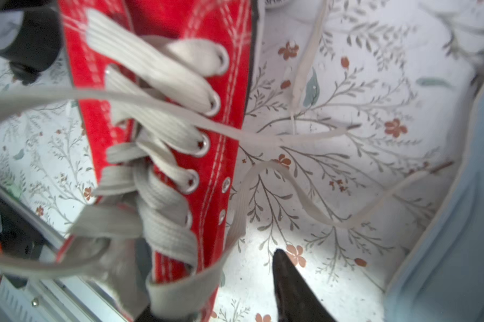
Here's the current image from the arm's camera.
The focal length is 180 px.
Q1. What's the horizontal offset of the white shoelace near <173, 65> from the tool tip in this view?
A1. 2.1 centimetres left

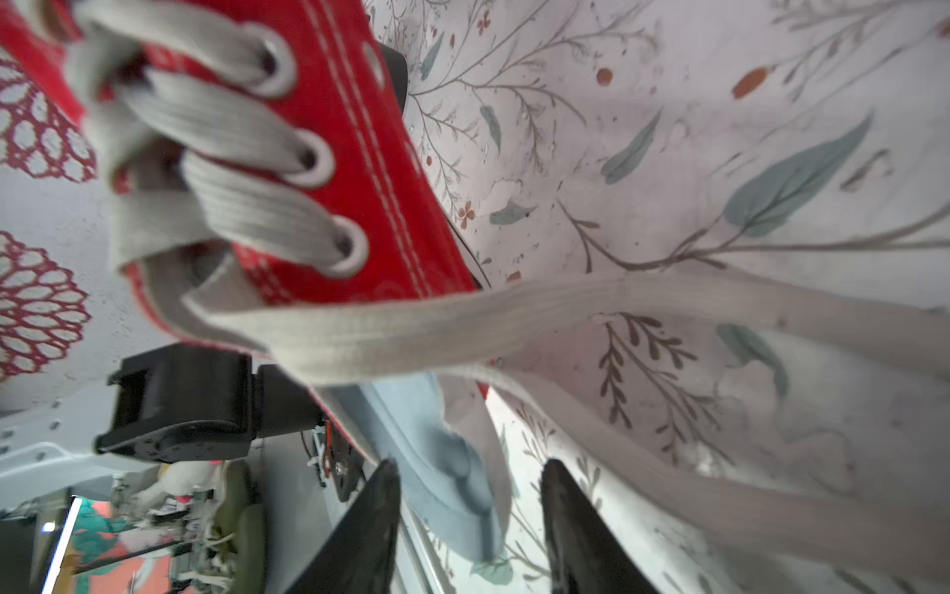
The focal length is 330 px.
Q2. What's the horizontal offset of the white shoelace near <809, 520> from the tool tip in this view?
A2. 7.9 centimetres right

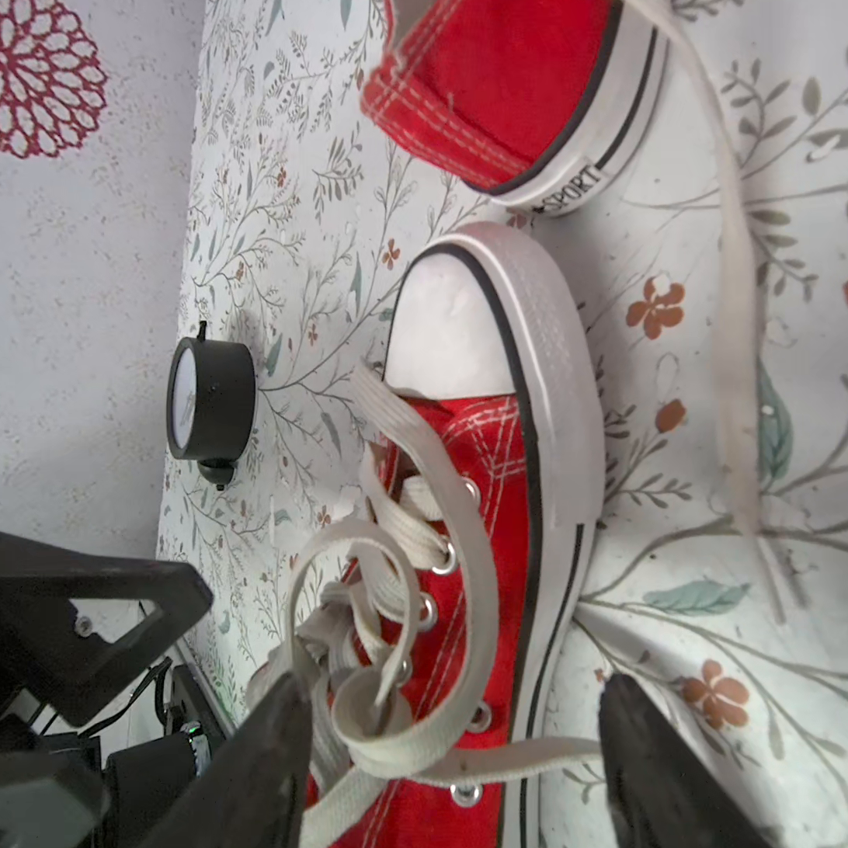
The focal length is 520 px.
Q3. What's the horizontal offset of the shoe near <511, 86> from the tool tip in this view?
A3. 1.3 centimetres right

